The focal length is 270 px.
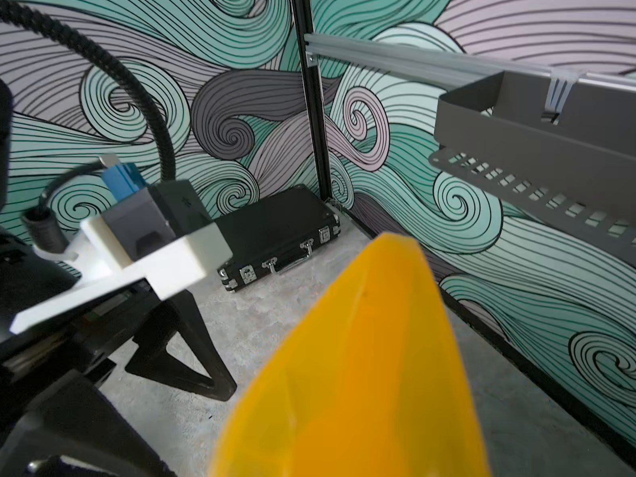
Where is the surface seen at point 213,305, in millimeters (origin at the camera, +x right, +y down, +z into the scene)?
(-222, 134, 607)

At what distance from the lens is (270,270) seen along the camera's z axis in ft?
2.08

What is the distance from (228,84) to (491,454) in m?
0.68

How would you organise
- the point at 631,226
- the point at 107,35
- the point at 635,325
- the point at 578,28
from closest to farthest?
the point at 631,226
the point at 578,28
the point at 635,325
the point at 107,35

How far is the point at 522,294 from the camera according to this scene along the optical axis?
0.41 meters

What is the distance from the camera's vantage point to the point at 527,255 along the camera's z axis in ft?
1.24

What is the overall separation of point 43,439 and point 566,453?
21.56 inches

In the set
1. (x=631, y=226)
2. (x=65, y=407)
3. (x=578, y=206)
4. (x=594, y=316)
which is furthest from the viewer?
(x=594, y=316)

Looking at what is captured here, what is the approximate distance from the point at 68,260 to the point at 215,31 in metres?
0.55

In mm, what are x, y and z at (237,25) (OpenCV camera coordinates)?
(-157, -396, 552)

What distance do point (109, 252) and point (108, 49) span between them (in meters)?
0.54

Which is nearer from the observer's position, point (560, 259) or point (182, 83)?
point (560, 259)

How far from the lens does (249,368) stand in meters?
0.49

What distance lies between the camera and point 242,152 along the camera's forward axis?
688 mm

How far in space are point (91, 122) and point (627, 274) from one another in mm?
847

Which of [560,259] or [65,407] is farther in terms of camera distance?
[560,259]

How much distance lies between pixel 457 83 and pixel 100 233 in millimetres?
398

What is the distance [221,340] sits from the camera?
54.2cm

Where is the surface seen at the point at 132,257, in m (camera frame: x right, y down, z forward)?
(-0.088, 0.008, 0.138)

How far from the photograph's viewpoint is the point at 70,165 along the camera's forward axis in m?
0.55

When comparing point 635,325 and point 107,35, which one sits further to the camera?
point 107,35

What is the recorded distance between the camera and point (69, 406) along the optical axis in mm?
132

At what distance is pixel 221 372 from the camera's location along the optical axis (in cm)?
21.1
